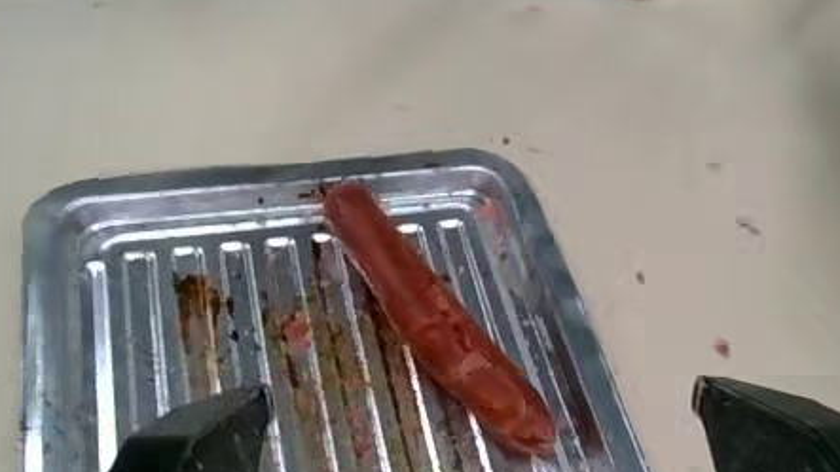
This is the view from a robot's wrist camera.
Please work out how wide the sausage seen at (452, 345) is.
around 1.8 cm
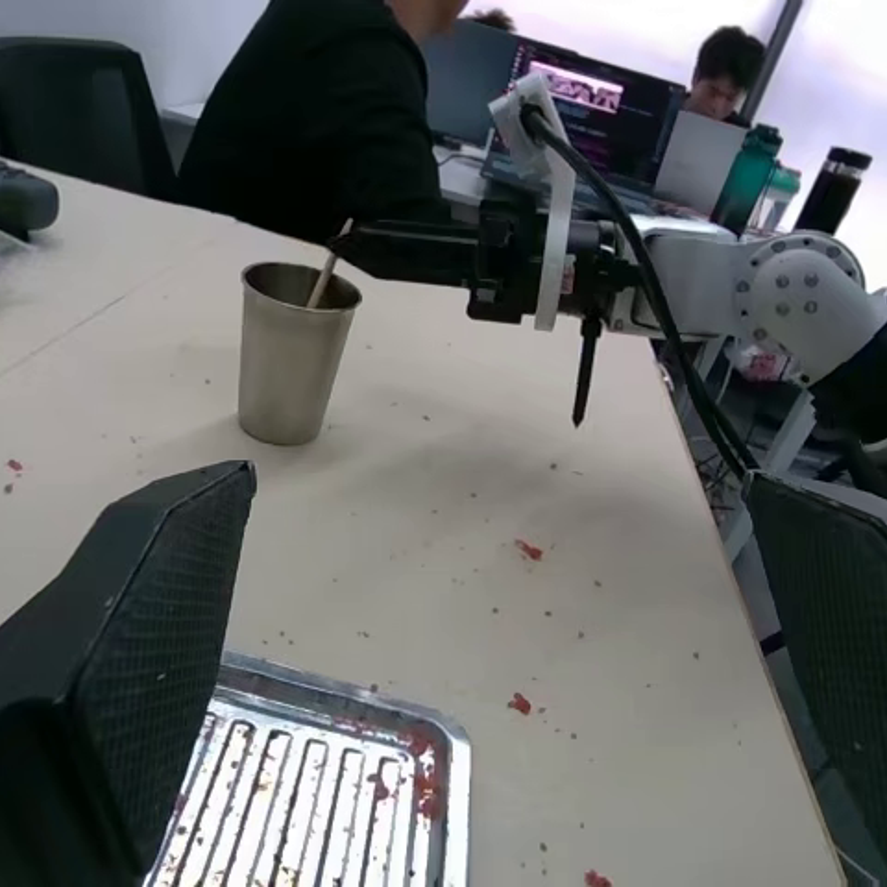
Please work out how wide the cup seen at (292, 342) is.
around 5.2 cm
